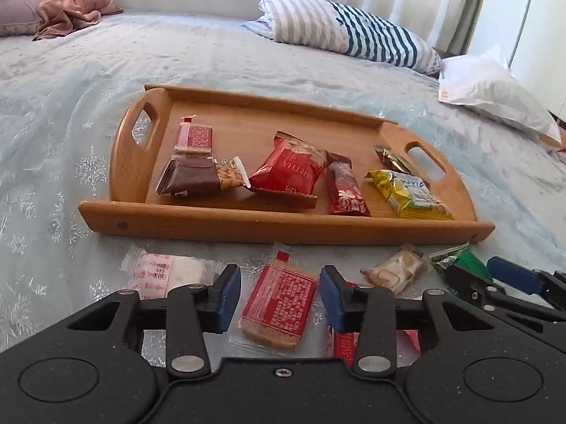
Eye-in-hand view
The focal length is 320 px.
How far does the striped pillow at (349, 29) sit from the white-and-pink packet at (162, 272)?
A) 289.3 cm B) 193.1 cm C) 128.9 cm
C
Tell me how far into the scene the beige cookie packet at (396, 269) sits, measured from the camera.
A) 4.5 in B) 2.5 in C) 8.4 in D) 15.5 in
C
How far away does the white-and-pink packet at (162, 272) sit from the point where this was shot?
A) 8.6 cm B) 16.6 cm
B
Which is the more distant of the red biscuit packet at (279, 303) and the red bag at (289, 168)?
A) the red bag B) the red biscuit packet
A
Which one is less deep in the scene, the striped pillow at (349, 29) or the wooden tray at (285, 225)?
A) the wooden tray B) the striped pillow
A
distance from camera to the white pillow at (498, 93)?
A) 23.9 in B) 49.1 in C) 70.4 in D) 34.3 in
D
